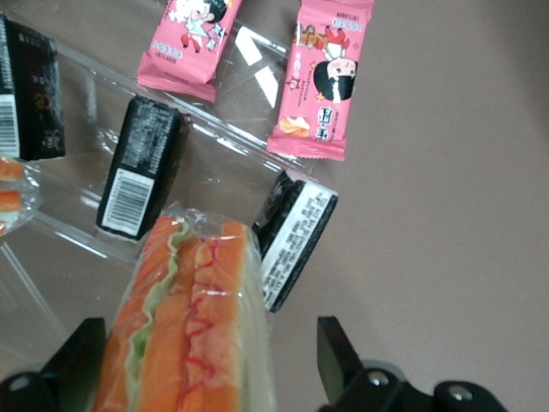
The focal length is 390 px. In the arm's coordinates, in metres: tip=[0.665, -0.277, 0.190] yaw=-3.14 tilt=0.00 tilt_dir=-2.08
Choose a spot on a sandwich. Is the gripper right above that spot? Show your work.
Sandwich: at (188, 336)
Where the gripper would land: (214, 323)
Error right in the image ~ -0.007 m
Error up in the image ~ 0.007 m (measured parallel to the ground, though from here the point appears below the landing spot)
Image right, in the arm's axes = (cos(yaw), sin(yaw)) = (cos(-3.14), sin(-3.14)) = (-1.000, -0.002)
Image up, in the arm's axes = (-sin(yaw), cos(yaw)) = (0.002, -1.000)
Move = error right * image right + error up * image up = -0.007 * (-1.000, -0.002) + 0.007 * (0.002, -1.000) = (0.007, -0.007) m
Goal = tip + move = (0.665, -0.277) + (0.007, -0.007) = (0.672, -0.284) m
Length of the move = sqrt(0.007**2 + (-0.007)**2) = 0.010 m
Lined up (within 0.02 m)? 0.010 < 0.02, so yes
